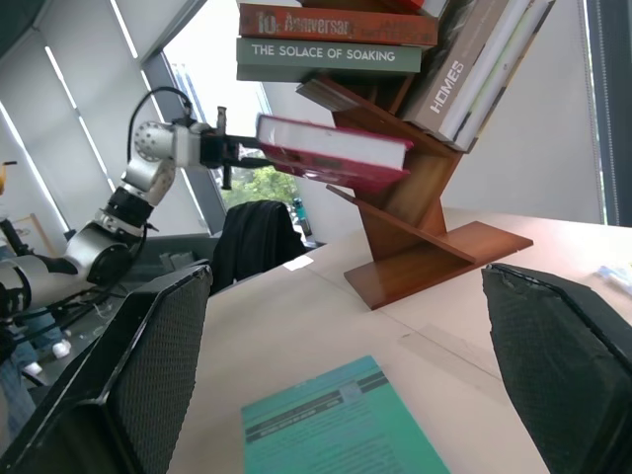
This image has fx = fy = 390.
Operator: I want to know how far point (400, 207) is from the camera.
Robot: 65cm
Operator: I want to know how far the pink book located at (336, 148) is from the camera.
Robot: 44cm
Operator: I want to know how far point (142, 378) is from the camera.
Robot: 6cm
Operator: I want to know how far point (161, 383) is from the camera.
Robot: 7cm
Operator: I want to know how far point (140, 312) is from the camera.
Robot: 7cm
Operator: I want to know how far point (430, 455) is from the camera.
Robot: 30cm
